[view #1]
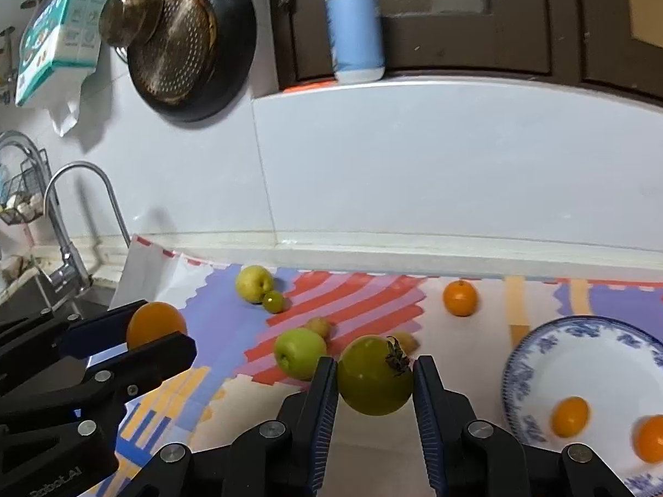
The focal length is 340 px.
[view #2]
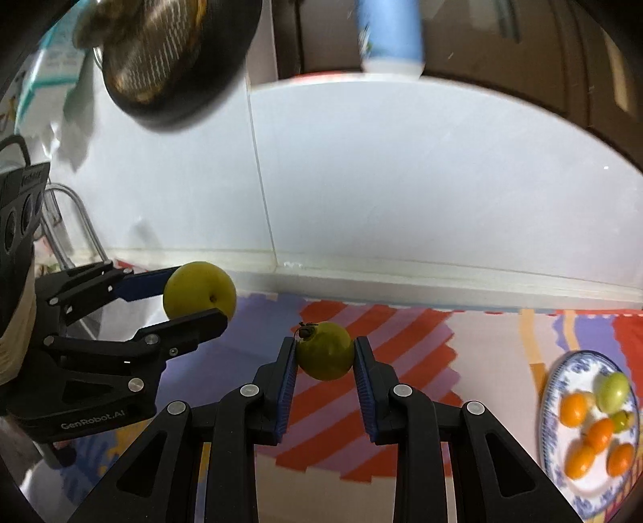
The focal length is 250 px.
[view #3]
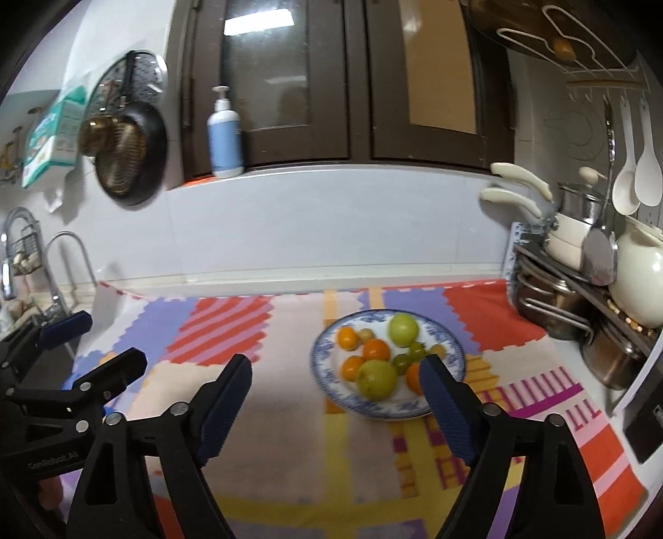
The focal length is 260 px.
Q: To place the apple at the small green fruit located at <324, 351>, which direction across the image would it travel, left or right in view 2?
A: right
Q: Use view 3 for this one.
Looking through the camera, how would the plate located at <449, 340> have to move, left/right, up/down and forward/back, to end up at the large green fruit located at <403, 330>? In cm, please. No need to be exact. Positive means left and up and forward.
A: [+8, +2, -1]
